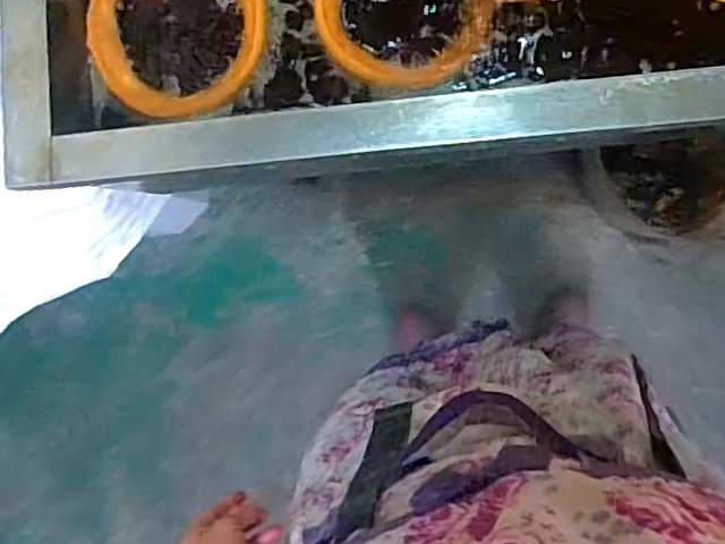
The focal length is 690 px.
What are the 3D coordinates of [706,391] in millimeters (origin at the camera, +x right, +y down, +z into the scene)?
(660, 219, 1331)

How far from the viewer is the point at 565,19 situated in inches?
22.62

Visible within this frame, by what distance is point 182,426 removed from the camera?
1563mm

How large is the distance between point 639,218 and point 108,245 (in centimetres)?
90.5

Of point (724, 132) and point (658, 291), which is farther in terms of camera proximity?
point (658, 291)

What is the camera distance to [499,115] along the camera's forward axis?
53.4 cm

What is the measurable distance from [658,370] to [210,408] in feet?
3.012

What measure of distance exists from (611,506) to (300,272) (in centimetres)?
121.1

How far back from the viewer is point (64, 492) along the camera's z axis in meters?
1.628

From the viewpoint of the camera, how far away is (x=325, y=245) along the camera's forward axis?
1.448m

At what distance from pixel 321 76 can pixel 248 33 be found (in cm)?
8.2

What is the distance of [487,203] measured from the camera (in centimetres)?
137.6

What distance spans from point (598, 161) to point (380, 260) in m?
0.483

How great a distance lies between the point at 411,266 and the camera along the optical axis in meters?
1.442

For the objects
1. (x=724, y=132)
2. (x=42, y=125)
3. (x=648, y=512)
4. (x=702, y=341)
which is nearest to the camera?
(x=648, y=512)

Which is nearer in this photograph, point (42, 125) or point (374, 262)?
point (42, 125)

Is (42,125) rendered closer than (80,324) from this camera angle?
Yes

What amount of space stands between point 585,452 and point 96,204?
751 mm

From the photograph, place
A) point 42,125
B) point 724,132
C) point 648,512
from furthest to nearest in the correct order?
point 724,132 > point 42,125 > point 648,512

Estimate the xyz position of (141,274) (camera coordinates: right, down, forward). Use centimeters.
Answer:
(-45.6, -0.7, 148.1)

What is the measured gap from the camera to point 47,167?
0.590 metres

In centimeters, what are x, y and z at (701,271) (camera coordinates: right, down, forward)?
(63.3, -0.7, 125.7)

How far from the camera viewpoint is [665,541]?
0.250m
